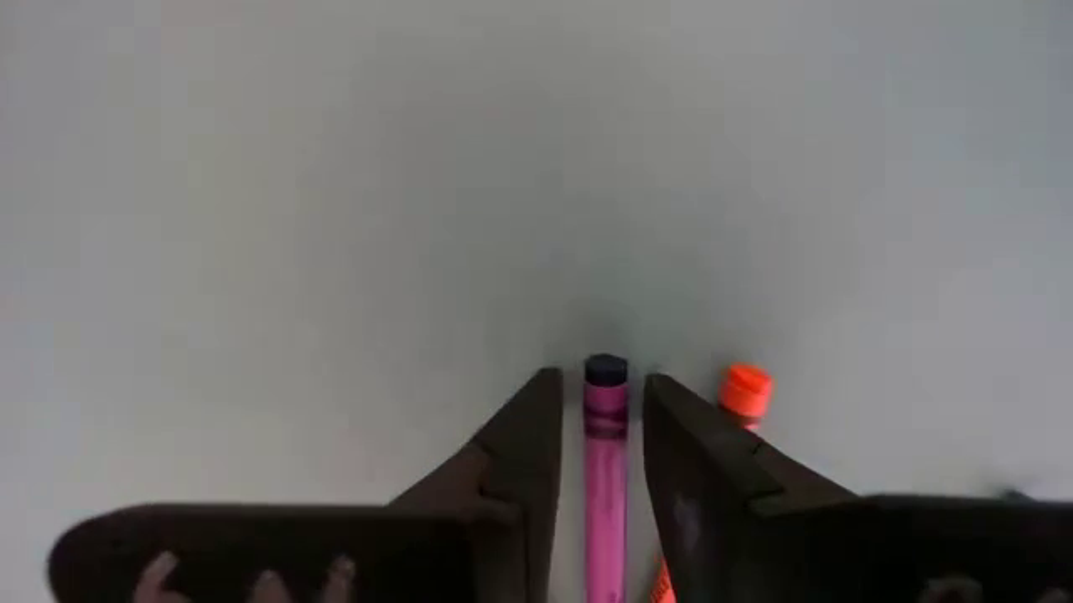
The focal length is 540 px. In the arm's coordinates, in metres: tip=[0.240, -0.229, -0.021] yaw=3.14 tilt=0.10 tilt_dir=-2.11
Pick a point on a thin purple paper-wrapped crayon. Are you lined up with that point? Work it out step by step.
Thin purple paper-wrapped crayon: at (606, 461)
Where the gripper would land: (596, 392)
Error right in the picture ≈ 0.000 m
Error up in the picture ≈ -0.008 m
Picture right, in the arm's axes = (cos(yaw), sin(yaw)) = (cos(3.14), sin(3.14)) = (-1.000, 0.002)
Picture up, in the arm's axes = (-sin(yaw), cos(yaw)) = (-0.002, -1.000)
Move = error right × picture right + error up × picture up = 0.000 × (-1.000, 0.002) + (-0.008) × (-0.002, -1.000) = (0.000, 0.008) m
New position = tip + move = (0.240, -0.229) + (0.000, 0.008) = (0.240, -0.221) m
Distance to move = √(0.000² + 0.008²) = 0.008 m
Lined up (within 0.02 m)? 0.008 < 0.02, so yes
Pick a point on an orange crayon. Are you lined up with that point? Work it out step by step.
Orange crayon: at (736, 397)
Where the gripper would land: (596, 392)
Error right in the picture ≈ 0.023 m
Error up in the picture ≈ 0.004 m
Picture right, in the arm's axes = (cos(yaw), sin(yaw)) = (cos(3.14), sin(3.14)) = (-1.000, 0.002)
Picture up, in the arm's axes = (-sin(yaw), cos(yaw)) = (-0.002, -1.000)
Move = error right × picture right + error up × picture up = 0.023 × (-1.000, 0.002) + 0.004 × (-0.002, -1.000) = (-0.023, -0.004) m
New position = tip + move = (0.240, -0.229) + (-0.023, -0.004) = (0.217, -0.233) m
Distance to move = √((-0.023)² + (-0.004)²) = 0.023 m
Lined up (within 0.02 m)? 0.023 ≥ 0.02, so no
